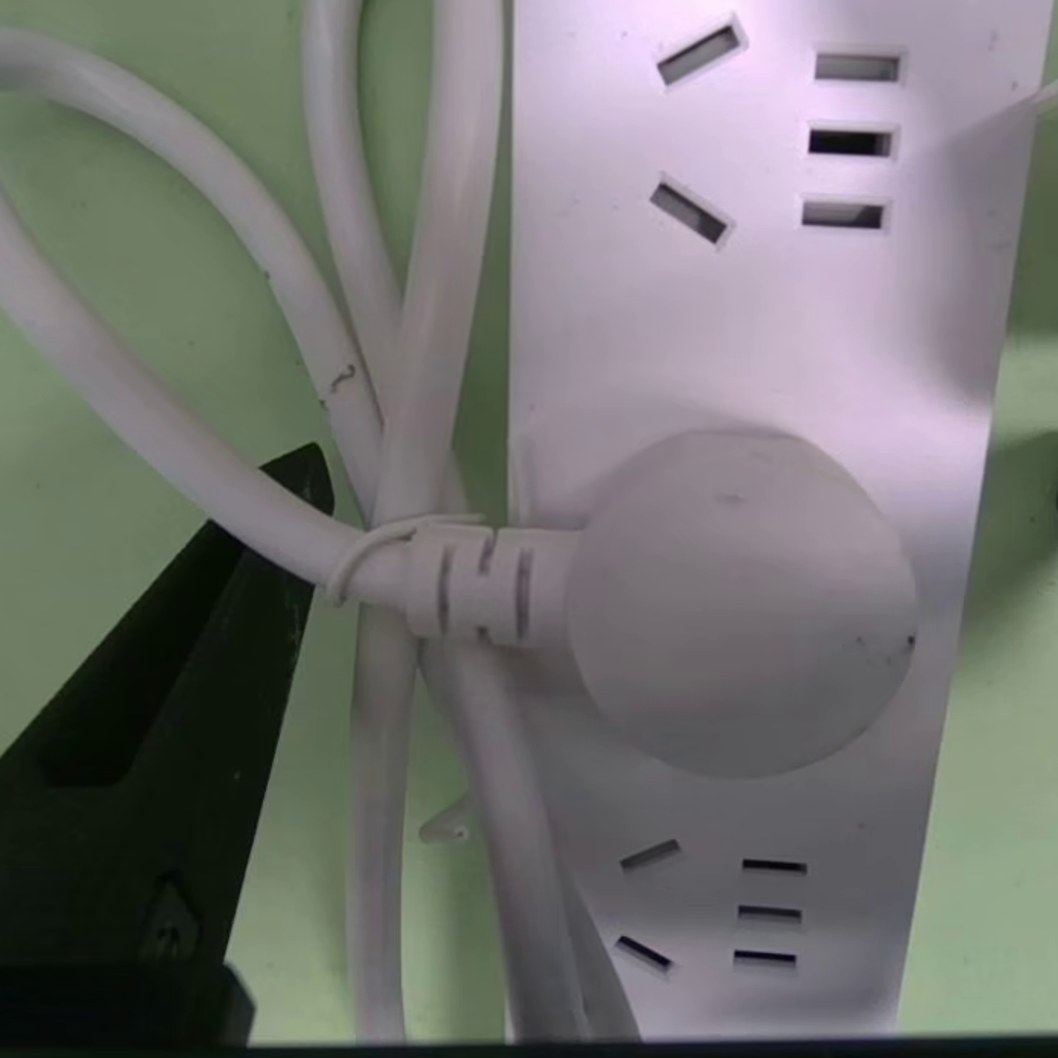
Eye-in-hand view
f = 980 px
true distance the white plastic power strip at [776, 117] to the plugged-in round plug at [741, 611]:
0.045 metres
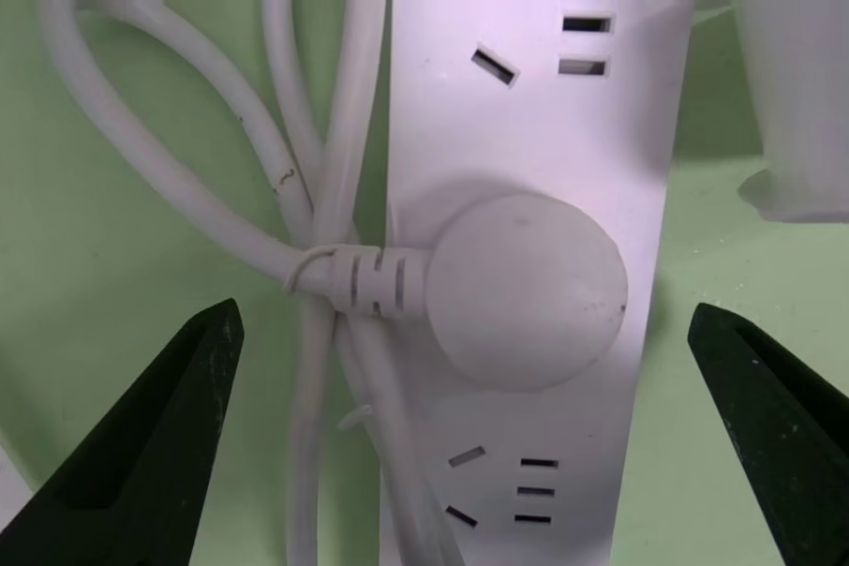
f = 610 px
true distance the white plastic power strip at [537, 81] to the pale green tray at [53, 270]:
0.121 metres
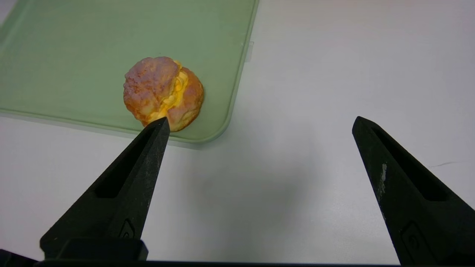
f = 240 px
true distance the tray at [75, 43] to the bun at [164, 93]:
0.215 metres
